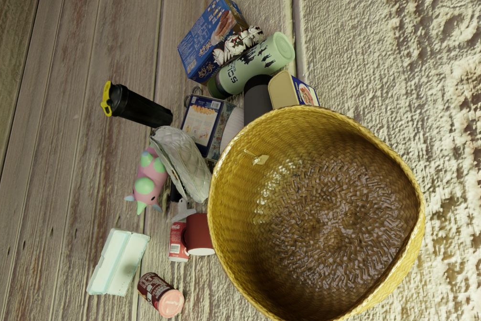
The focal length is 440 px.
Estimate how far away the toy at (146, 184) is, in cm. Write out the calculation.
Edges: (159, 157), (137, 214)
True size parallel to the image plane ≈ 17.6 cm
Apparent size = √((159 - 137)² + (214 - 157)²) = 61 px
Distance = focal length × true size / apparent size = 440 × 17.6 / 61 = 127.0 cm
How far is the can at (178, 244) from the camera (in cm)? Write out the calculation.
Edges: (181, 221), (178, 261)
True size parallel to the image plane ≈ 10.2 cm
Apparent size = √((181 - 178)² + (261 - 221)²) = 40 px
Distance = focal length × true size / apparent size = 440 × 10.2 / 40 = 112.2 cm
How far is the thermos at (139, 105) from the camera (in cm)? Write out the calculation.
Edges: (102, 97), (172, 115)
True size parallel to the image plane ≈ 21.7 cm
Apparent size = √((172 - 102)² + (115 - 97)²) = 72 px
Distance = focal length × true size / apparent size = 440 × 21.7 / 72 = 132.6 cm
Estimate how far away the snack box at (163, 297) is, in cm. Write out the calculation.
Edges: (142, 275), (180, 312)
True size parallel to the image plane ≈ 13.2 cm
Apparent size = √((180 - 142)² + (312 - 275)²) = 53 px
Distance = focal length × true size / apparent size = 440 × 13.2 / 53 = 109.6 cm
